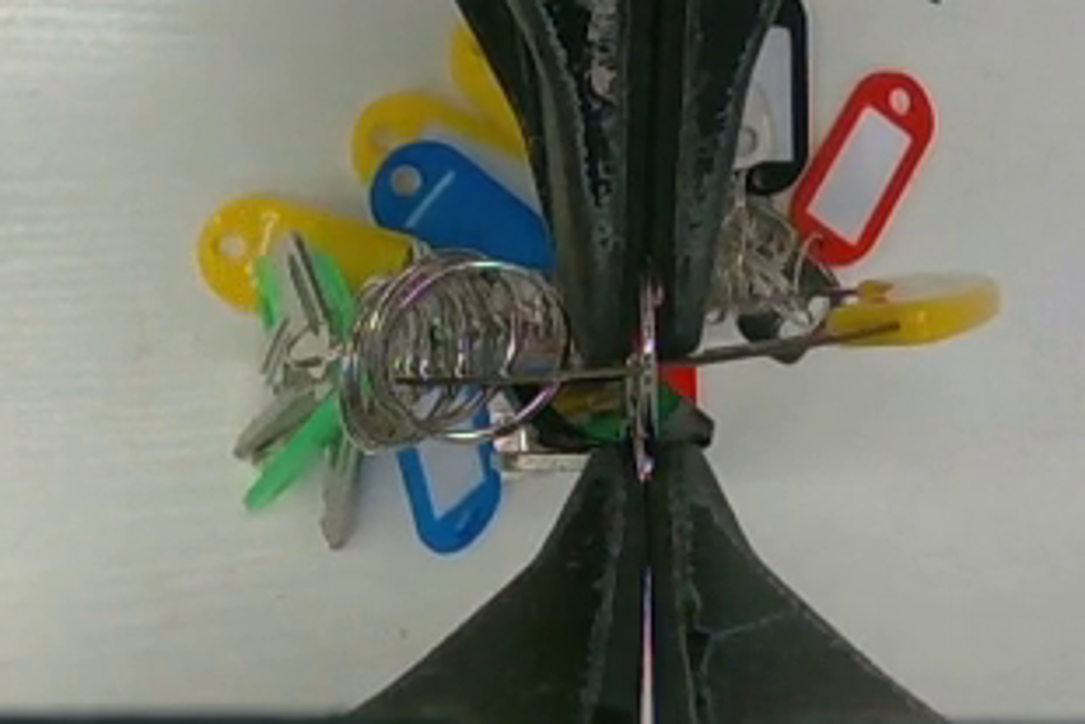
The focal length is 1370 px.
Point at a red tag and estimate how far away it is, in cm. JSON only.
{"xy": [859, 173], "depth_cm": 31.1}
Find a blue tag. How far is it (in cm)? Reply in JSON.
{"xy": [453, 484], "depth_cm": 27.8}
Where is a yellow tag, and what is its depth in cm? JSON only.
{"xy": [243, 225], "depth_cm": 26.3}
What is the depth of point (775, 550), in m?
0.308
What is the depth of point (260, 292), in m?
0.262
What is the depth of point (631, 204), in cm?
13.6
